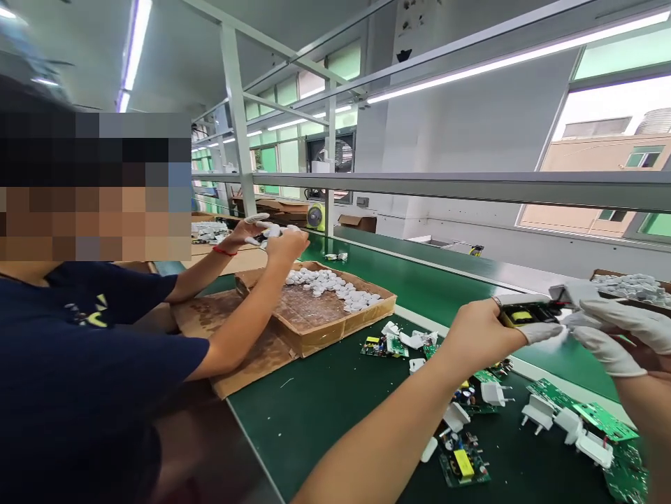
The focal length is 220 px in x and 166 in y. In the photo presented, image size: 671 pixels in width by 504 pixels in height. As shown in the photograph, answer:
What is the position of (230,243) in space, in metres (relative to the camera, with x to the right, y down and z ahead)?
(-0.239, -0.026, 0.612)

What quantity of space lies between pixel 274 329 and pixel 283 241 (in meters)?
0.254

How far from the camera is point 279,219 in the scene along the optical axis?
2140mm

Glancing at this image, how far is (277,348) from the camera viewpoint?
1.533 ft

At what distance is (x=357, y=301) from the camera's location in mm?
593

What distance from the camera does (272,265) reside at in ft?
1.520

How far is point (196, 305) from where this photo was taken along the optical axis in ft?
2.232

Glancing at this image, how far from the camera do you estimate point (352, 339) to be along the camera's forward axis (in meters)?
0.465

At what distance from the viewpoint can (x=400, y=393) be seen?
7.11 inches

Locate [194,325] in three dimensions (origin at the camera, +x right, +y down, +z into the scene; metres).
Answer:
(-0.294, 0.213, 0.579)

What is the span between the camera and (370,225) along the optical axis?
288.8cm

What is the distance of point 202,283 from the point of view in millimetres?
659

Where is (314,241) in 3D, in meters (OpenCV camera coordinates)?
(-0.158, -0.118, 1.954)
